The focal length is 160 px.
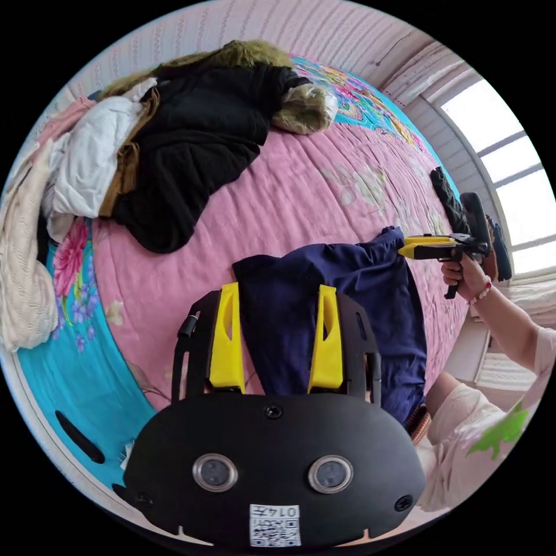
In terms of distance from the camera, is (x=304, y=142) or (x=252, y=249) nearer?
(x=252, y=249)

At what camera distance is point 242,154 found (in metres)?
0.165

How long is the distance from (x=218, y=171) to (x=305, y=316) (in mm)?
196

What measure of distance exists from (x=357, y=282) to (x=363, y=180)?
226 millimetres

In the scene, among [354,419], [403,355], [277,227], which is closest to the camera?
[354,419]

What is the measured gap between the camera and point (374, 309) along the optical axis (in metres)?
0.235

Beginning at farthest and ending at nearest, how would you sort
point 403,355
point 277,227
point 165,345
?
point 403,355 > point 277,227 > point 165,345

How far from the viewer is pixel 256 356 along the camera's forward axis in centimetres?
17.9

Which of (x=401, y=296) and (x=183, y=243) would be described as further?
(x=401, y=296)

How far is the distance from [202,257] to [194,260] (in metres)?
0.010

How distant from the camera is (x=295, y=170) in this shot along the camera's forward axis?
22.4 cm

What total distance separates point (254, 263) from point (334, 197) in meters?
0.177

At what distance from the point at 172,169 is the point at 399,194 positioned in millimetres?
470

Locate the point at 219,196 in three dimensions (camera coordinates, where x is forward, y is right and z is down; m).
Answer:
(0.186, -0.080, -0.114)

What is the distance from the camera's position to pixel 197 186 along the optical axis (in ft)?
0.476

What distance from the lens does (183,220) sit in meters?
0.148

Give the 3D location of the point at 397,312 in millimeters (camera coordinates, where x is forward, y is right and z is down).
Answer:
(252, 214, 52)

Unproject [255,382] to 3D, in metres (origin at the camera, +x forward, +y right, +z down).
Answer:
(0.179, -0.032, 0.122)

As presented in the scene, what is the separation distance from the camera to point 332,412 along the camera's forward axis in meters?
0.045

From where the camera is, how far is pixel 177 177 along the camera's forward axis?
134 millimetres

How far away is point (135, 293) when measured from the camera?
0.147 metres

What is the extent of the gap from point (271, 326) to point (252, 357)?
4.6cm

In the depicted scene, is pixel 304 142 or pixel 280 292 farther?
pixel 304 142
